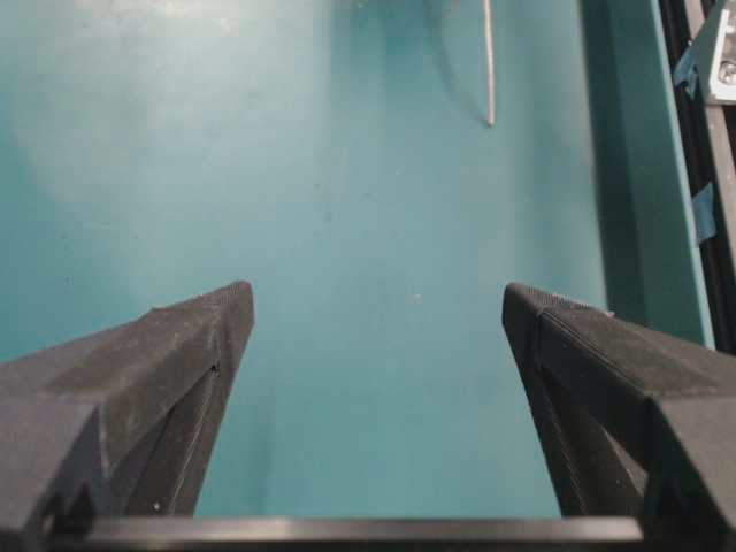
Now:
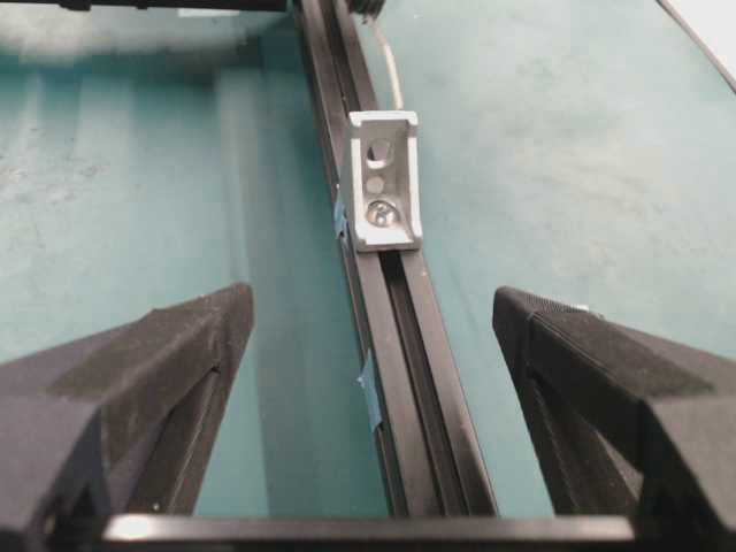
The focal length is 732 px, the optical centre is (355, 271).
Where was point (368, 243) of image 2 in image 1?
[717, 97]
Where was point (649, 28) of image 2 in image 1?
out of view
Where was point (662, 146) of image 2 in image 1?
out of view
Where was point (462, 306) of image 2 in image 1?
out of view
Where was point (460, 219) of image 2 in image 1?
out of view
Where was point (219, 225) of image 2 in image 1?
[562, 58]
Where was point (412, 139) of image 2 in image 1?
out of view
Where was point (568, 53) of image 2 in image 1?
out of view
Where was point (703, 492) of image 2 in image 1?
on the gripper
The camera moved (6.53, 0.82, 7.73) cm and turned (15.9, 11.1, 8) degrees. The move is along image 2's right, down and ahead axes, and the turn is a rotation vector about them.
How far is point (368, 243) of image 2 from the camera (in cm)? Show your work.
Match in image 1: (717, 97)
Lens distortion: small
With the camera's turn undone = (717, 97) rotated by (-15.9, -11.1, -8) degrees = (534, 274)
Disparity in x = 534 - 368 = 166 px
Pixels from centre = 534 - 355 = 179 px
Depth = (focal length × move right - pixels from centre × move ahead) / disparity = (732 × 6.53 - 179 × 7.73) / 166 = (4779.96 - 1383.67) / 166 = 3396.29 / 166 = 20.5 cm
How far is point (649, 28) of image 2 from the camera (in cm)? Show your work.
Match in image 1: out of view, so can't triangulate
Estimated depth ≈ 38.4 cm
